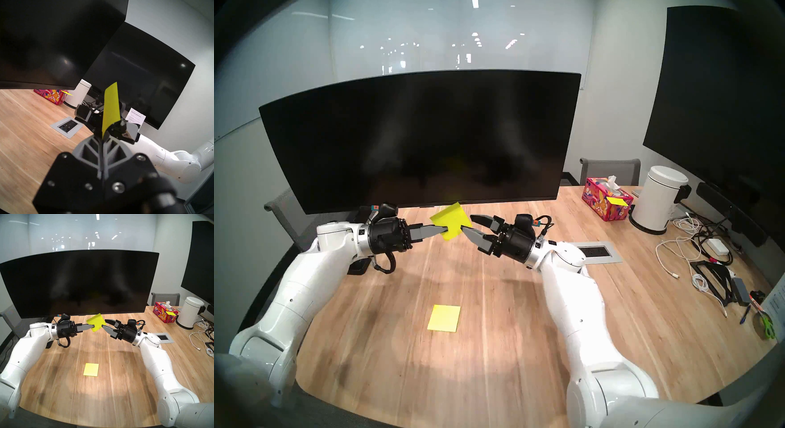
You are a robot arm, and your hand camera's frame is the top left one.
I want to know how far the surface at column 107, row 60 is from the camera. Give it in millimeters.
1274 mm
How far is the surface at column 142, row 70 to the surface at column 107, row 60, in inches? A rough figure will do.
17 in
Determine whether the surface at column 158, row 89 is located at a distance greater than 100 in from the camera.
no
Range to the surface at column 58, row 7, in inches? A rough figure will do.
5 in
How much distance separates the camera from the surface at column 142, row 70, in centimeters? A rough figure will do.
125 cm
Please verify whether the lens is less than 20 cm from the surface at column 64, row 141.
no
